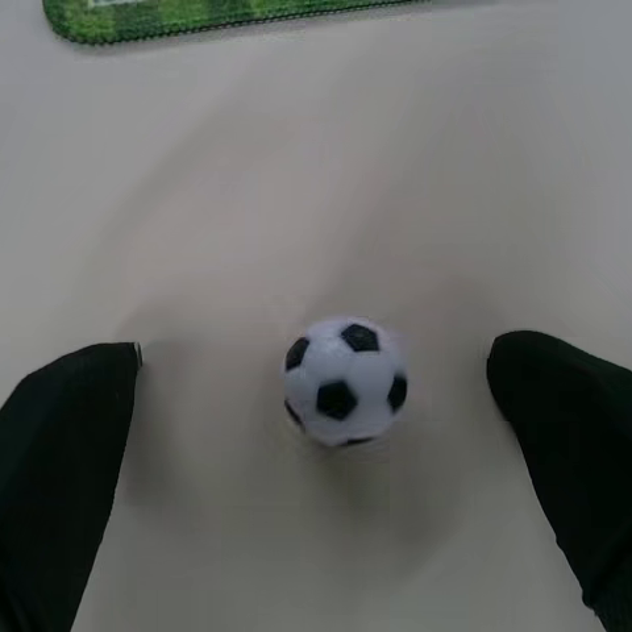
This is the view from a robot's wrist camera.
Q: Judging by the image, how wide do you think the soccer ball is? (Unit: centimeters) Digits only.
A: 2.1
